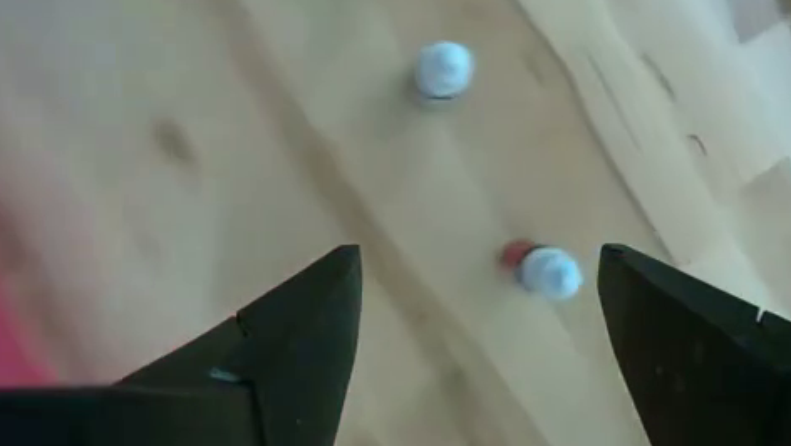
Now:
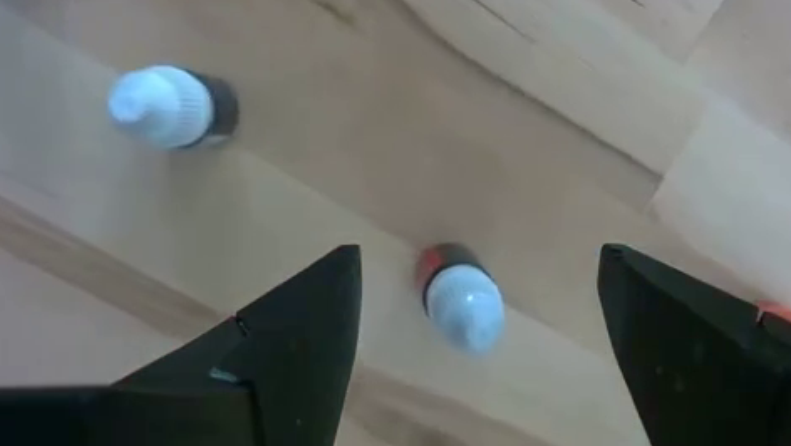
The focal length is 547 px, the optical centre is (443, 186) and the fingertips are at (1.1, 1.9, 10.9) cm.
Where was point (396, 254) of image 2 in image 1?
[496, 233]
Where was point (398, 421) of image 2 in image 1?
[442, 350]
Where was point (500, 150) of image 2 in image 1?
[589, 200]
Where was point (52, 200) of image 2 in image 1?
[313, 92]
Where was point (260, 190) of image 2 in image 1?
[438, 152]
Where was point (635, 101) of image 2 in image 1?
[681, 212]
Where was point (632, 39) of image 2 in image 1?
[694, 174]
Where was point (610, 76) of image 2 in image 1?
[673, 189]
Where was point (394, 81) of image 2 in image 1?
[549, 130]
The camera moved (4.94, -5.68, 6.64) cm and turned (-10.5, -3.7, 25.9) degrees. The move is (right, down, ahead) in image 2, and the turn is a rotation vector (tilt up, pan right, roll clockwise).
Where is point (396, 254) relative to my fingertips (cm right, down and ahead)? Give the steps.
In image 1: (496, 233)
Lens distortion: small
With the camera's turn undone = (496, 233) rotated by (10.5, 3.7, -25.9) degrees = (524, 99)
Disparity in y = 99 − 254 = -155 px
Pixels from centre = 99 − 186 = -87 px
Depth = (focal length × move down − pixels from centre × move ahead) / disparity = (547 × (-5.68) − (-87) × 6.64) / (-155) = (-3106.96 − (-577.68)) / (-155) = -2529.28 / (-155) = 16.3 cm
Right of the camera = (x − centre x) × depth / focal length = (396 − 443) × 16.3 / 547 = -1.4 cm
Down from the camera = (y − centre y) × depth / focal length = (254 − 186) × 16.3 / 547 = 2.0 cm
Offset = (right, down, depth) − fingertips = (-1.4, 2.0, 16.3) − (1.1, 1.9, 10.9) = (-2.5, 0.1, 5.4) cm
Between the fingers? no
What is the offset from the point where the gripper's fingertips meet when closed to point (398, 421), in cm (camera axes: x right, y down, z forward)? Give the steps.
In image 1: (442, 350)
Lens distortion: small
With the camera's turn undone = (442, 350) rotated by (10.5, 3.7, -25.9) degrees = (524, 226)
Disparity in y = 226 − 421 = -195 px
Pixels from centre = 226 − 186 = 40 px
Depth = (focal length × move down − pixels from centre × move ahead) / disparity = (547 × (-5.68) − 40 × 6.64) / (-195) = (-3106.96 − 265.6) / (-195) = -3372.56 / (-195) = 17.3 cm
Right of the camera = (x − centre x) × depth / focal length = (398 − 443) × 17.3 / 547 = -1.4 cm
Down from the camera = (y − centre y) × depth / focal length = (421 − 186) × 17.3 / 547 = 7.4 cm
Offset = (right, down, depth) − fingertips = (-1.4, 7.4, 17.3) − (1.1, 1.9, 10.9) = (-2.5, 5.5, 6.4) cm
Between the fingers? no
